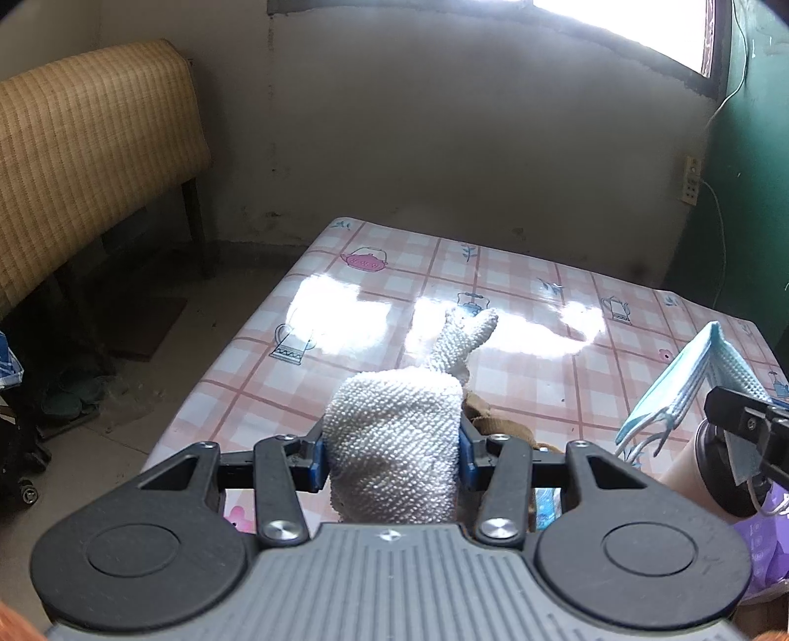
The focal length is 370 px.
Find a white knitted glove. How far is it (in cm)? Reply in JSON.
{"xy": [394, 444], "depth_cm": 10.3}
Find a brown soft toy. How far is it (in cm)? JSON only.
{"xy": [498, 423], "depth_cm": 22.9}
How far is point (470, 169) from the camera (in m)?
0.98
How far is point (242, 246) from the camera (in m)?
1.21
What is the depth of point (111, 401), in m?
0.75
